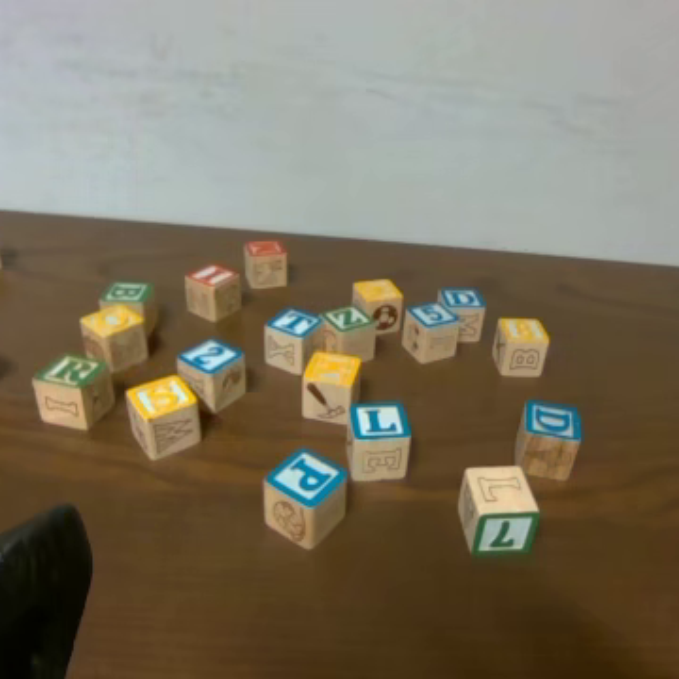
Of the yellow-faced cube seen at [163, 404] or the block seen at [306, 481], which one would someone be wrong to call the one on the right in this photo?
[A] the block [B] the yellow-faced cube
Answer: [B]
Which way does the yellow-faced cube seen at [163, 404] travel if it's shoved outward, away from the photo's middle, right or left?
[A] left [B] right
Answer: [A]
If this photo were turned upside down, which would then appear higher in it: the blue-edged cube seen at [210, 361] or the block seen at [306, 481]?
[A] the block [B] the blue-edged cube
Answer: [A]
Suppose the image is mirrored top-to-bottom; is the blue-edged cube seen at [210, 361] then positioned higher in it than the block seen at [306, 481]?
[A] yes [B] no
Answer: [B]
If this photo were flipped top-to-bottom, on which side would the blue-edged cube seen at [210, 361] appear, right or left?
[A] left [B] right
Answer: [A]
